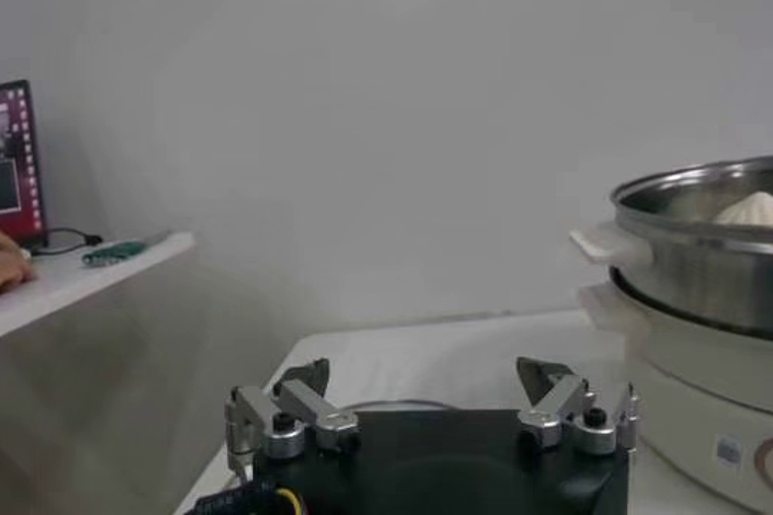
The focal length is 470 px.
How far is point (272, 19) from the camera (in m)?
0.668
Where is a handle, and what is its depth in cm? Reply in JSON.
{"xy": [610, 246], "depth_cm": 36.7}
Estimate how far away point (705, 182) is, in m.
0.480
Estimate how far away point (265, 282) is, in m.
0.786
